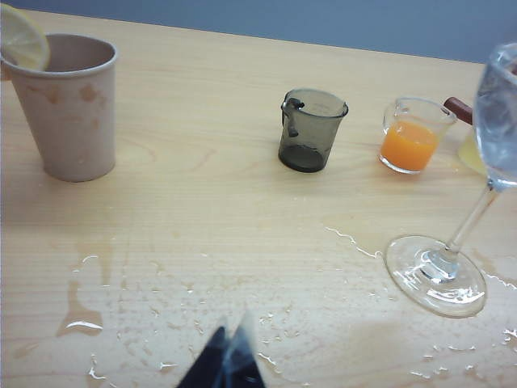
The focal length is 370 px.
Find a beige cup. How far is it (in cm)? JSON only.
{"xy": [69, 106], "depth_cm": 24.5}
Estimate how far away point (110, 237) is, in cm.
25.4
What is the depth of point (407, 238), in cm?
30.0
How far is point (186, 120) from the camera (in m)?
0.39
